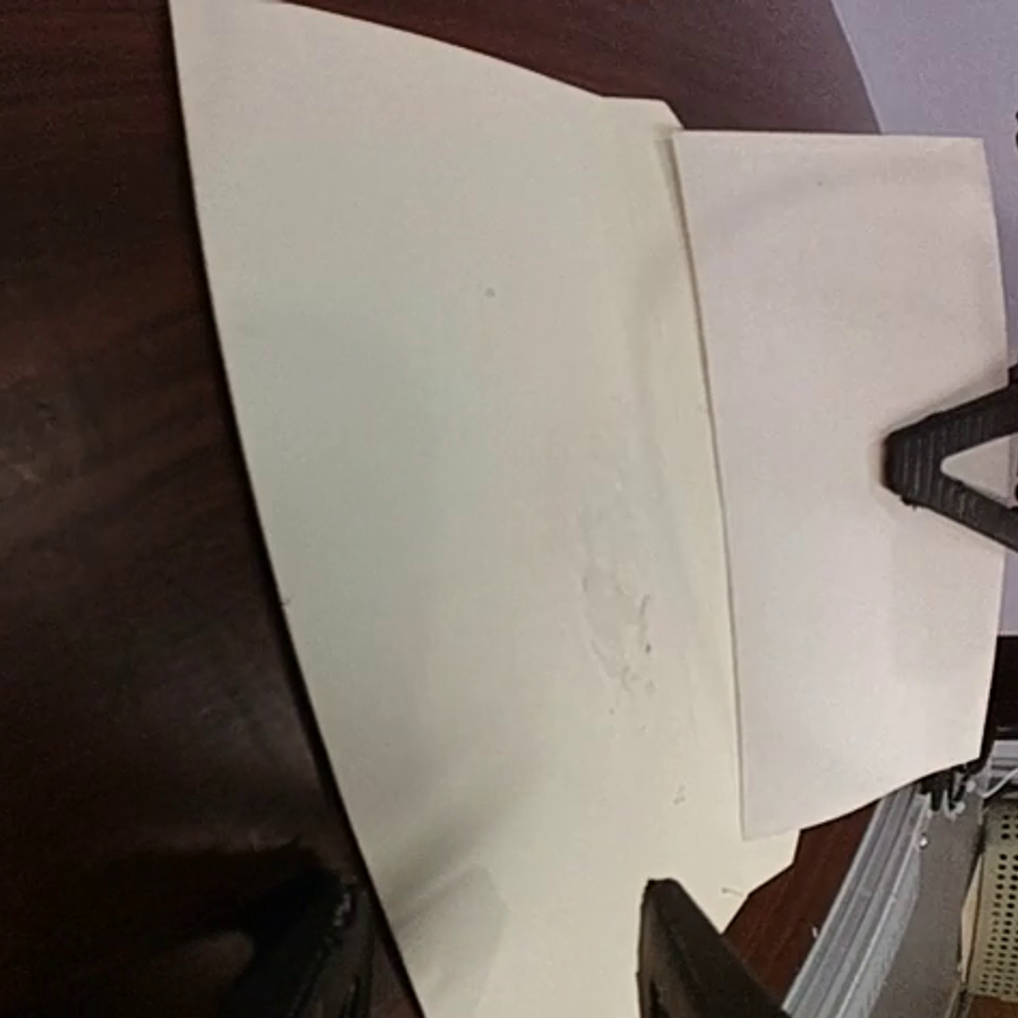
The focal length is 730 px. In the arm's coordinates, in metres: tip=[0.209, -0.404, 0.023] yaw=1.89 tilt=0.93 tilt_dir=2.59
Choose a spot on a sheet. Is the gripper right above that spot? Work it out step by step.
Sheet: at (844, 248)
Going straight down, the gripper lands at: (428, 885)
Error right in the image ≈ 0.096 m
Error up in the image ≈ 0.134 m
Image right, in the arm's axes = (cos(yaw), sin(yaw)) = (cos(1.89), sin(1.89)) = (-0.314, 0.949)
Image up, in the arm's axes = (-sin(yaw), cos(yaw)) = (-0.949, -0.314)
Move = error right × image right + error up × image up = 0.096 × (-0.314, 0.949) + 0.134 × (-0.949, -0.314) = (-0.157, 0.049) m
Goal = tip + move = (0.209, -0.404) + (-0.157, 0.049) = (0.052, -0.355) m
Length of the move = √((-0.157)² + 0.049²) = 0.164 m
Lined up (within 0.02 m)? 0.164 ≥ 0.02, so no
